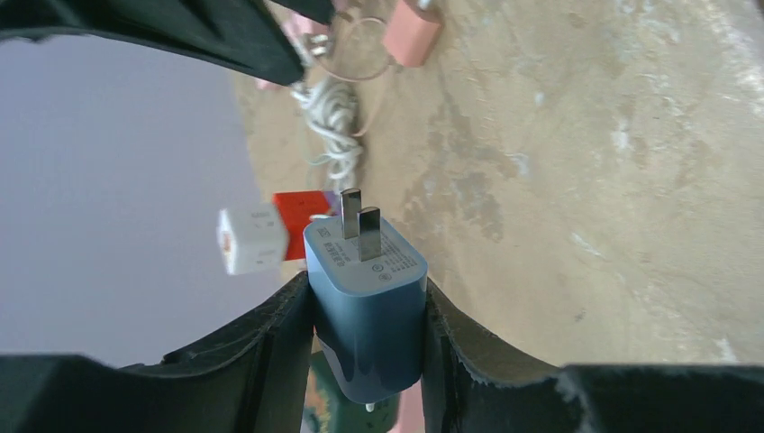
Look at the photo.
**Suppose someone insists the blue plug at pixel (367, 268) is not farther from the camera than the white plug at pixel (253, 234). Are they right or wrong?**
right

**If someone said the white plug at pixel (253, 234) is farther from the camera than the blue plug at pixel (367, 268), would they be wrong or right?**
right

